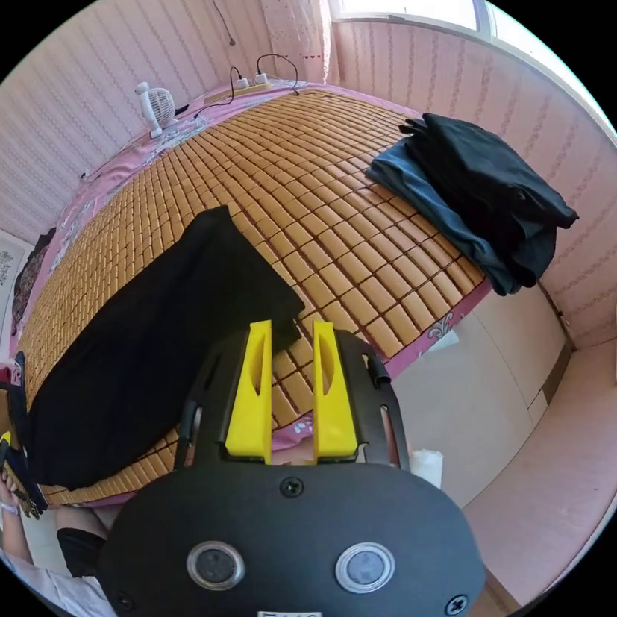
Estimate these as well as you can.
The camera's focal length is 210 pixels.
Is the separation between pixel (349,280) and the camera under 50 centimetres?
yep
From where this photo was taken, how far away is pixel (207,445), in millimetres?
52 millimetres
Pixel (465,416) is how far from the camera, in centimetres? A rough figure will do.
62 centimetres
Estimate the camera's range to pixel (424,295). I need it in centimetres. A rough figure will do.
22 centimetres
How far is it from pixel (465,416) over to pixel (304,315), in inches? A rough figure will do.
33 inches
